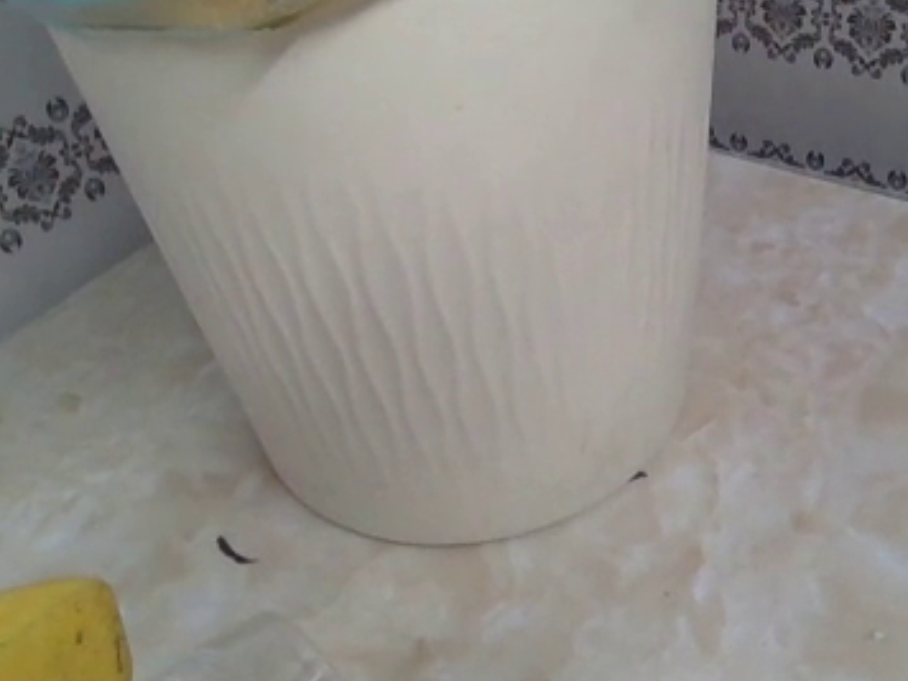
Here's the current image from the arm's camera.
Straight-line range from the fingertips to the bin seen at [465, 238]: 0.231 m.
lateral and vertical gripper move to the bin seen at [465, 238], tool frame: 0.036 m left and 0.058 m down.
